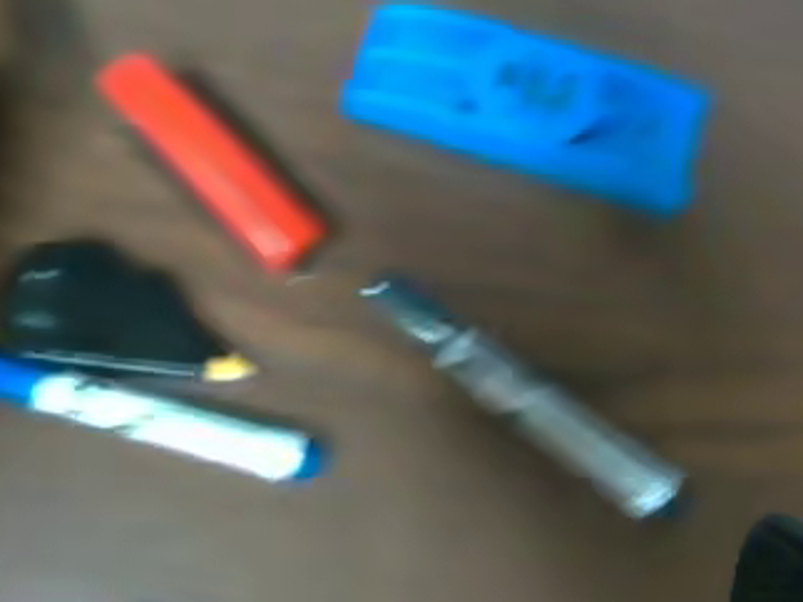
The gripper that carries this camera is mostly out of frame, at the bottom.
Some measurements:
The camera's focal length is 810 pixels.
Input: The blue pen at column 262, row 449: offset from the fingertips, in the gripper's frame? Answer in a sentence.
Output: Using the gripper's own axes, the move from the fingertips to the blue pen at column 262, row 449 is 3.0 cm to the left, 9.8 cm down and 16.0 cm forward.
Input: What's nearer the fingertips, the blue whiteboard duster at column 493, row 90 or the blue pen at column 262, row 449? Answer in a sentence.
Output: Out of the blue whiteboard duster at column 493, row 90 and the blue pen at column 262, row 449, the TCP is closer to the blue pen.
